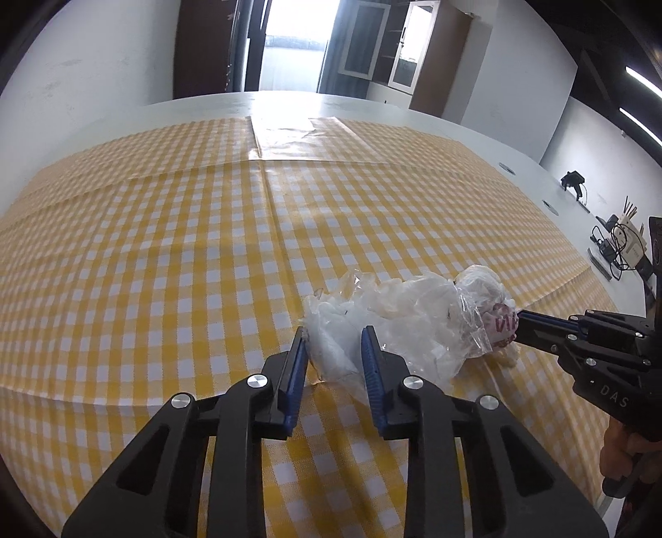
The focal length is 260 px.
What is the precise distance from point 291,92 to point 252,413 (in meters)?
0.905

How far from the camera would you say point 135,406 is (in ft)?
0.313

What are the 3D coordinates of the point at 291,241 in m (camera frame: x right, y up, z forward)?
(-0.034, 0.026, 0.203)

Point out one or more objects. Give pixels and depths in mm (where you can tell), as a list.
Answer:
- large white table [476,137]
- crumpled clear plastic bag [397,323]
- yellow checked tablecloth [166,248]: 173 mm

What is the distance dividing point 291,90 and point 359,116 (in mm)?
2843

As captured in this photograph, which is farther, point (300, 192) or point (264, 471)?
point (300, 192)

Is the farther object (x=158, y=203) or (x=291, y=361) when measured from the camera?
(x=158, y=203)

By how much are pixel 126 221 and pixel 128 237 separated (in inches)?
1.14

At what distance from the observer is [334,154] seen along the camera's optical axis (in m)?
0.341

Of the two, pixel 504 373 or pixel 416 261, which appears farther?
pixel 416 261

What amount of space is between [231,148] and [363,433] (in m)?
0.365

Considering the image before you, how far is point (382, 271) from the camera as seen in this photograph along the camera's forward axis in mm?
199

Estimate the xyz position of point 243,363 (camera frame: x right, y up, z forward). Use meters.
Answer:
(-0.051, -0.050, 0.131)

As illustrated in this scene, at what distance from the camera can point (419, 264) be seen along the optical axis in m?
0.215

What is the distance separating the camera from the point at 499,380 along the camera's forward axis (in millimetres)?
148

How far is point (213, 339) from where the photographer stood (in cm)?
13.6

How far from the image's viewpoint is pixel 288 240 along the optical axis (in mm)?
203

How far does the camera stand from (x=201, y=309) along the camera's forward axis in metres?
0.147
